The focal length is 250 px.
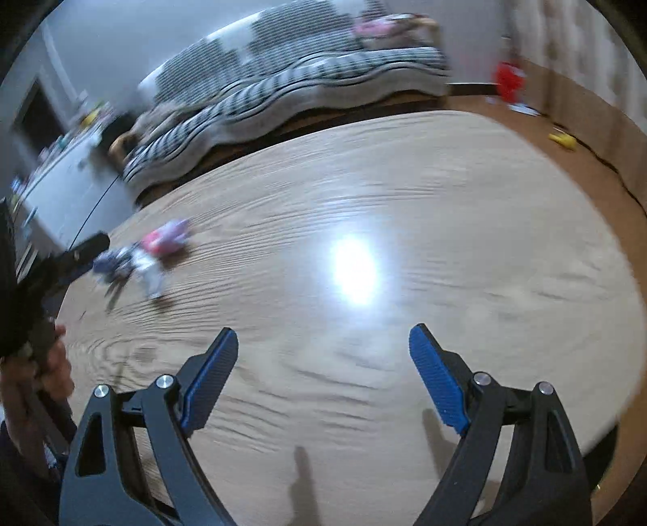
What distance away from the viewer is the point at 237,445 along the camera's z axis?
0.475 ft

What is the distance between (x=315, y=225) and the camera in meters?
0.257

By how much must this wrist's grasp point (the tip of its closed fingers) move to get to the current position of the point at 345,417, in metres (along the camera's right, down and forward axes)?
(0.013, 0.064, 0.014)

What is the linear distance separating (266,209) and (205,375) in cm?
24.9

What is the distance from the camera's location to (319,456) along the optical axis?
0.130 meters

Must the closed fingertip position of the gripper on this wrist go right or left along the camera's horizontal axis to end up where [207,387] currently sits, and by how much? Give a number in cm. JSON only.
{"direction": "left", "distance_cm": 4.5}

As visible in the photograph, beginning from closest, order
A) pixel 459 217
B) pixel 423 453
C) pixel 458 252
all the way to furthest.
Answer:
pixel 423 453 < pixel 458 252 < pixel 459 217

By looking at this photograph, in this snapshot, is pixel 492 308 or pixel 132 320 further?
pixel 132 320

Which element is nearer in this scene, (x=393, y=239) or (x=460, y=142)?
(x=393, y=239)

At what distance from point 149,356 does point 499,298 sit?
1.144ft

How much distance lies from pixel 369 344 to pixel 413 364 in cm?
3.5

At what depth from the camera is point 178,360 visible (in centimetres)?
20.5

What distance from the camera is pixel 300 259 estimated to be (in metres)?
0.236

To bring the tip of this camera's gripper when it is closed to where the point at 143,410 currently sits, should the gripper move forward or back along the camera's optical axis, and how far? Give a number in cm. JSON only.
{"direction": "back", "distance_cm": 7.6}

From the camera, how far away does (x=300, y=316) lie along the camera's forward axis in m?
0.200

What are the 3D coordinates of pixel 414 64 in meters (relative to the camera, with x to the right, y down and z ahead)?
(0.357, -0.793, 0.695)

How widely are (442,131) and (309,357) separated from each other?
1.183 ft

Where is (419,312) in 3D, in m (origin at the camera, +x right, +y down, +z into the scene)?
(0.070, 0.035, 0.172)

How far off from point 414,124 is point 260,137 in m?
0.740

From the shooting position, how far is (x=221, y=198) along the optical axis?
0.358 metres

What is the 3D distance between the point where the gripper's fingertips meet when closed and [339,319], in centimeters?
6.0

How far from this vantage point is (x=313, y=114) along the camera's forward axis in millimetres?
849

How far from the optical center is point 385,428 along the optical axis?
131 mm

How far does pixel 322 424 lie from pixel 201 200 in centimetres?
38.8

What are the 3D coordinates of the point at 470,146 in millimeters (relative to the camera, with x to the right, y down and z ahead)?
(203, -165, 273)

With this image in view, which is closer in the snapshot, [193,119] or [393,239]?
[393,239]

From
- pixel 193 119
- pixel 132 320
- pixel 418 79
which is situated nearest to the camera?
pixel 132 320
